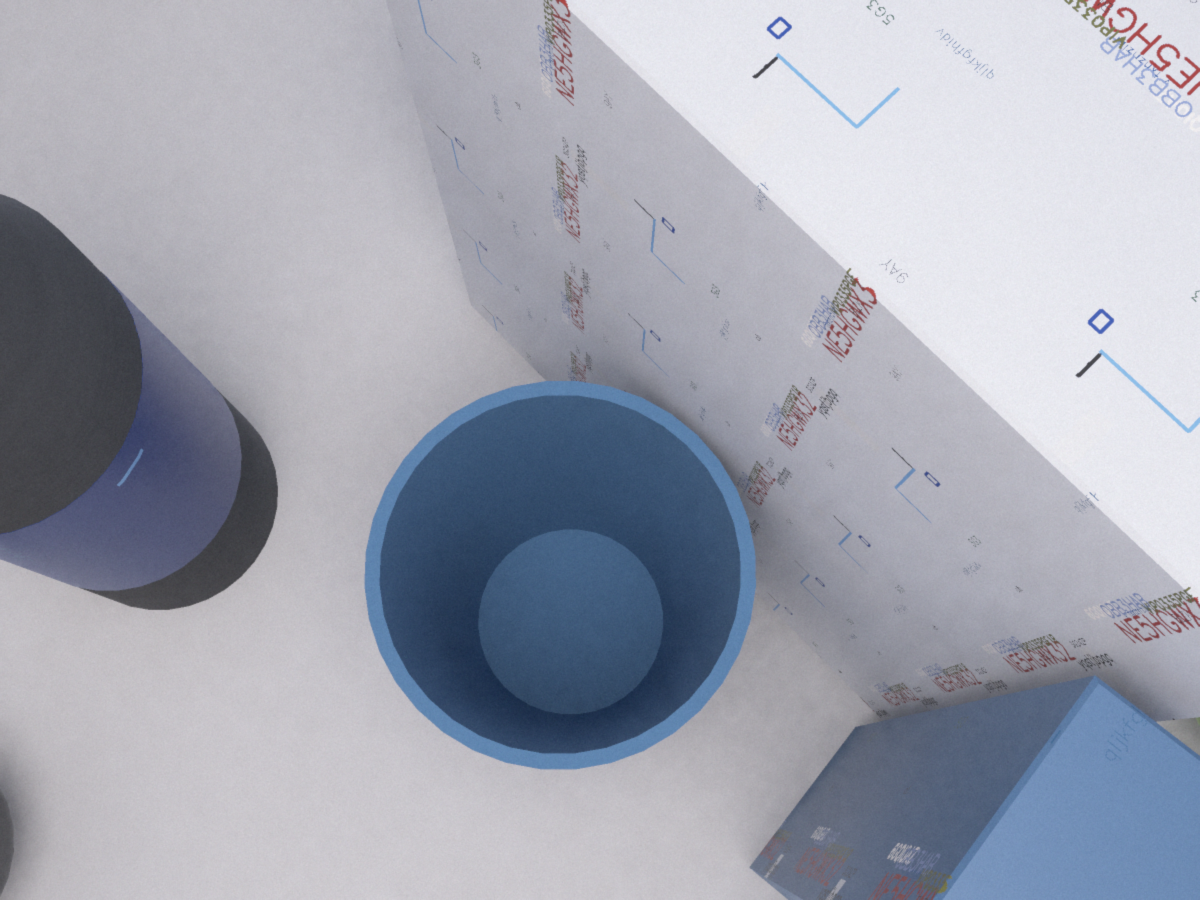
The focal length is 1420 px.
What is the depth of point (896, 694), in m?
0.329
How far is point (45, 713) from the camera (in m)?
0.368
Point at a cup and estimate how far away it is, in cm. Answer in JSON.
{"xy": [560, 575], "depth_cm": 37.2}
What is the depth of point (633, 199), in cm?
21.4
